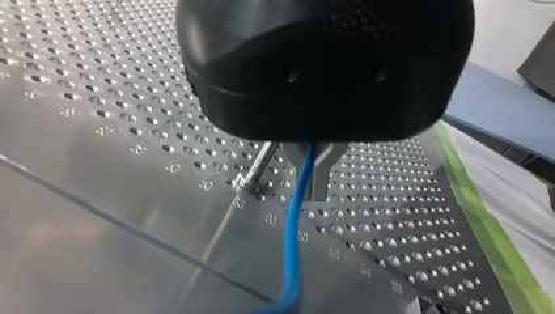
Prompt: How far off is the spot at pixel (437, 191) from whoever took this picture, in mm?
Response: 395 mm.

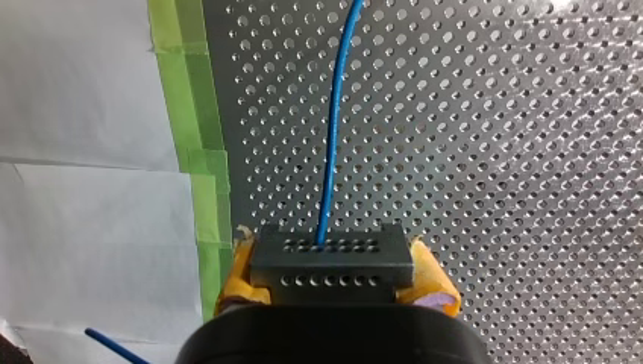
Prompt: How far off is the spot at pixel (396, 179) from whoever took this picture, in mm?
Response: 456 mm.

